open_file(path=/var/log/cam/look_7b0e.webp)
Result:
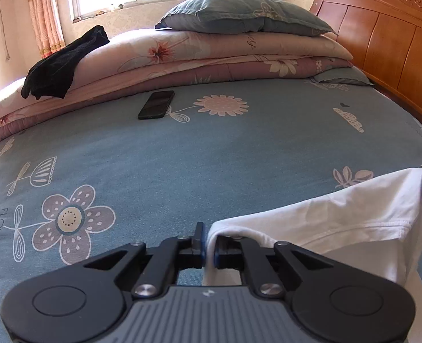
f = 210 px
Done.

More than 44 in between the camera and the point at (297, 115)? no
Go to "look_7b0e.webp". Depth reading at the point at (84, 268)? around 2.5 in
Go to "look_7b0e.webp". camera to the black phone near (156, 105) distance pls around 23.2 in
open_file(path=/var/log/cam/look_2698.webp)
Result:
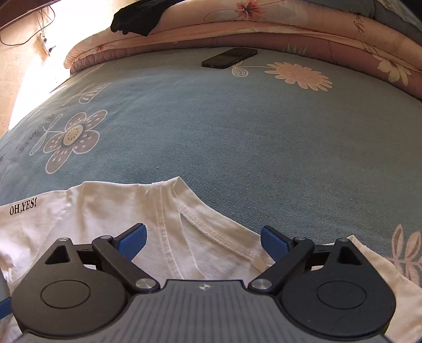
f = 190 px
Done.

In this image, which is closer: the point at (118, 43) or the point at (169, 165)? the point at (169, 165)
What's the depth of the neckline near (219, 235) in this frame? around 6.2 in
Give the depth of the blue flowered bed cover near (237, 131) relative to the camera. around 9.4 in
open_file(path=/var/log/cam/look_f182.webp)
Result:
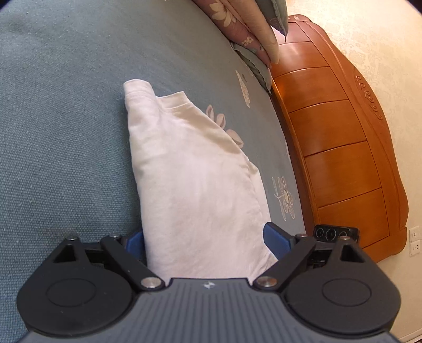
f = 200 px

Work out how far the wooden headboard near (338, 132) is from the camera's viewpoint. around 33.0 in
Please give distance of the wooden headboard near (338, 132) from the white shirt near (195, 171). around 38.2 in
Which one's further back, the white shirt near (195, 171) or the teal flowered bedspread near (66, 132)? the white shirt
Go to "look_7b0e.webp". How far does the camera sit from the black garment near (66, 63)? around 19.1 in
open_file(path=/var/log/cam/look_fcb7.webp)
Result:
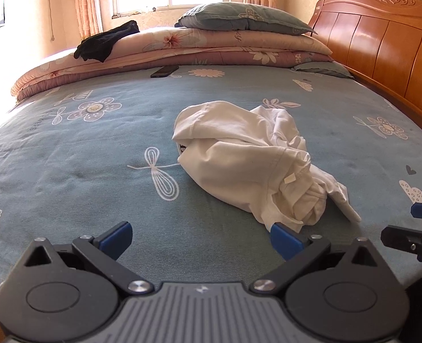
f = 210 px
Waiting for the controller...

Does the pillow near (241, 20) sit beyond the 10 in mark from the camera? yes
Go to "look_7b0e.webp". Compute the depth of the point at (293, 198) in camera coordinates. around 13.3 in
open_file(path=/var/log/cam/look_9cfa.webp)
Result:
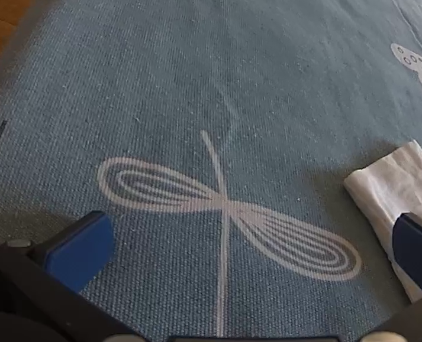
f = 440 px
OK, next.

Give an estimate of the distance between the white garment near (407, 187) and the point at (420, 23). around 12.2 in
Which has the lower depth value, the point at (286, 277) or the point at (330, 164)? the point at (286, 277)
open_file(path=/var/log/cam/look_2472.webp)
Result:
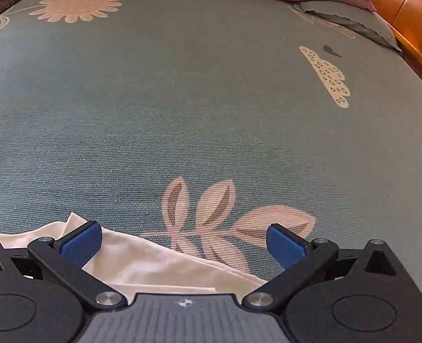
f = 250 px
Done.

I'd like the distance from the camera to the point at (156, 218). around 6.3 in
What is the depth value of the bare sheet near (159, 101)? around 8.6 in
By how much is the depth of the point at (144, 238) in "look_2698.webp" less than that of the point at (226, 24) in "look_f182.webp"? 17.9 in
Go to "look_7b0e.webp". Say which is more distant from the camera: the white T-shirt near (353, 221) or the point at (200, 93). the point at (200, 93)
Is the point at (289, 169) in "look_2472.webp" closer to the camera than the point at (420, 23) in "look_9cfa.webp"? yes
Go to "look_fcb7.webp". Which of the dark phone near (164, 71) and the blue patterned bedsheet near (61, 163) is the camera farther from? the dark phone
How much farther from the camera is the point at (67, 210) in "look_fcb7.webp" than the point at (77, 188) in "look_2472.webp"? 4.4 in
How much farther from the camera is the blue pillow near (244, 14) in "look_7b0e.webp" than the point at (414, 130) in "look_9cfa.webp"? 10.1 in
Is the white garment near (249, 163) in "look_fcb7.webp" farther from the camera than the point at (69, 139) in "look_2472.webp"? yes
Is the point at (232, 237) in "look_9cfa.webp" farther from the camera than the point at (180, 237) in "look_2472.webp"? yes
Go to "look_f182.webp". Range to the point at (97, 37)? around 5.0 in
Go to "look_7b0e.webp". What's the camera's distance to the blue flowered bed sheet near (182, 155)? around 16.5 in
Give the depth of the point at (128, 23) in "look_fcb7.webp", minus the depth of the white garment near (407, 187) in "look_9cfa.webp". 27.7 in
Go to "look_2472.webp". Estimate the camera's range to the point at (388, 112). around 13.0 in
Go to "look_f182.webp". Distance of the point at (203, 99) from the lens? around 11.0 in
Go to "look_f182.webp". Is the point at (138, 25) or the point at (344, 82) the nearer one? the point at (138, 25)
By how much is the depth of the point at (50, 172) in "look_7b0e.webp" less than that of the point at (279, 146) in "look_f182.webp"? 14.4 in
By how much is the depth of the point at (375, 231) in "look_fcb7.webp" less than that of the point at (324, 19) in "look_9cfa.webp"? 4.0 in
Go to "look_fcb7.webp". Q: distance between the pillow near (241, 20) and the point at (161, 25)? around 68.3 in
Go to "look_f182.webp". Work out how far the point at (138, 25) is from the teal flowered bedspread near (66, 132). around 7.4 in
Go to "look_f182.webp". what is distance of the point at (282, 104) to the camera around 38.4 in
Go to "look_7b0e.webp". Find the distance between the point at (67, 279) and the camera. around 2.2 in
